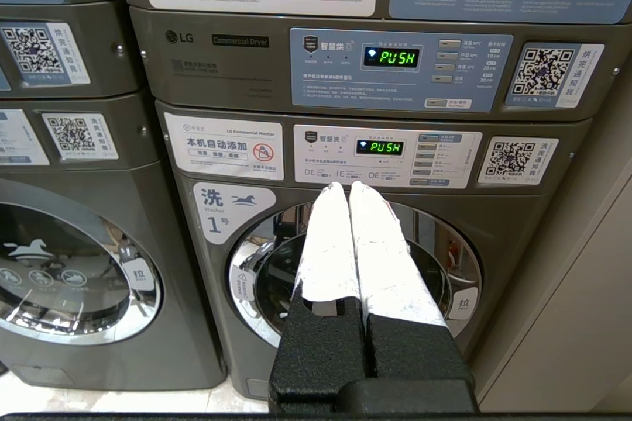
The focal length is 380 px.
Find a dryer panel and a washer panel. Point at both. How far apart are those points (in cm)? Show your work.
Dryer panel: pixel (396, 71), depth ≈ 50.1 cm
Washer panel: pixel (385, 155), depth ≈ 58.7 cm
Gap across the image ≈ 9.8 cm
Depth gap = 58.7 - 50.1 = 8.6 cm
Total distance = √(gap across the image² + depth gap²) = √(9.8² + 8.6²) = 13.0 cm
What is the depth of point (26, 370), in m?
1.13
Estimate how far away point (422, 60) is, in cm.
49.2
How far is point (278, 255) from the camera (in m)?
0.75
